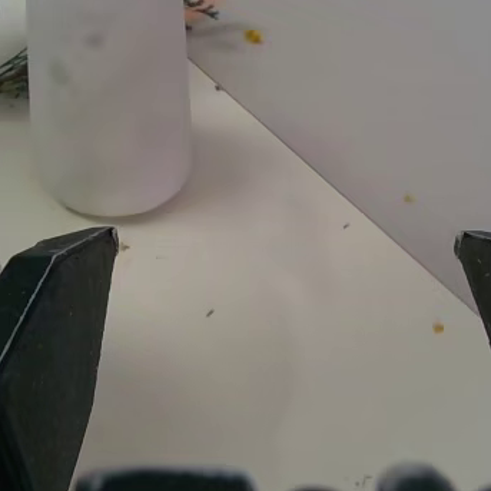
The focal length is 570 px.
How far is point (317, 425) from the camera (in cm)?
22.7
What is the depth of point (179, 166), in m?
0.289
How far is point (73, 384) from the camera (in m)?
0.078
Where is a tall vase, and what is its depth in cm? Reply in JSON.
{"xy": [110, 118], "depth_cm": 24.5}
